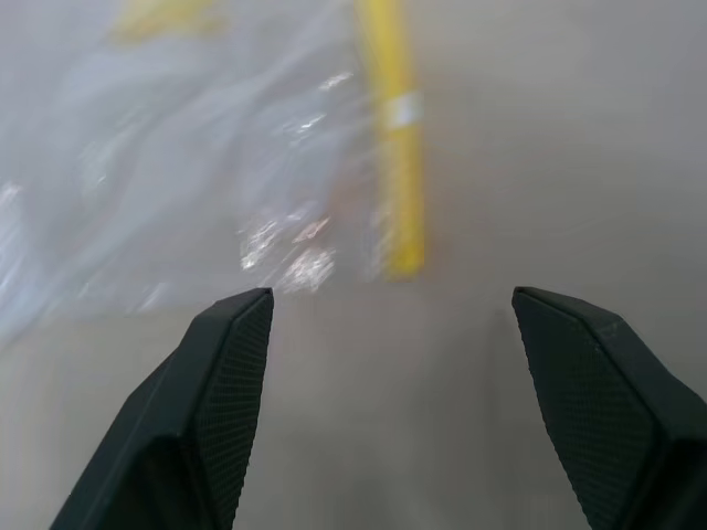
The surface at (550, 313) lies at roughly 84 mm from the camera.
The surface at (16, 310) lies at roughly 135 mm from the camera.
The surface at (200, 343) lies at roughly 69 mm from the camera.
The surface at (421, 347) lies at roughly 103 mm from the camera.
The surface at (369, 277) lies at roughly 110 mm from the camera.
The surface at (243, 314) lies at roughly 79 mm from the camera.
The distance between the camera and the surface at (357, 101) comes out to 123 mm.
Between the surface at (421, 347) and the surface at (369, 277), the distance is 22 mm.
